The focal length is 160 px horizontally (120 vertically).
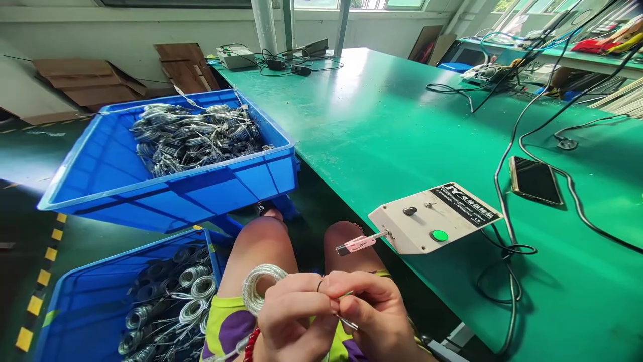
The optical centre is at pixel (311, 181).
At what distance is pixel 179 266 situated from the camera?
0.775m

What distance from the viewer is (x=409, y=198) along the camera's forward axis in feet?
0.810

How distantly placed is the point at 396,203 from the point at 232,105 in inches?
27.79

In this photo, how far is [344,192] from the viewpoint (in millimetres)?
319

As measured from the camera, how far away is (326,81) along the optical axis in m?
0.711

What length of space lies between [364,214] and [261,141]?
1.664ft

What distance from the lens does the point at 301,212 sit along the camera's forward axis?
100.2cm

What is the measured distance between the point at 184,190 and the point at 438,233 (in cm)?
43.0

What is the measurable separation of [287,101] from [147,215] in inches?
23.56

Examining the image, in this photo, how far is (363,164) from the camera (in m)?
0.372

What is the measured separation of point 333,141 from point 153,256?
1.084 metres

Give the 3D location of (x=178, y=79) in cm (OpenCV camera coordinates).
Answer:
(-148.0, -150.5, 177.5)

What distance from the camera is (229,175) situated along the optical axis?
0.324 metres

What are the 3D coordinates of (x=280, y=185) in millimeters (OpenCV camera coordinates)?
(-95, 17, 493)

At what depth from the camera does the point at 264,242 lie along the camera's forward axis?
1.032ft

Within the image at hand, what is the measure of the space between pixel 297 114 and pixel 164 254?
1.059 metres

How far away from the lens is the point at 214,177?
0.319 meters

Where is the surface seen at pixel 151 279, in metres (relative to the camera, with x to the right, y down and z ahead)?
(-0.826, 0.677, 0.822)
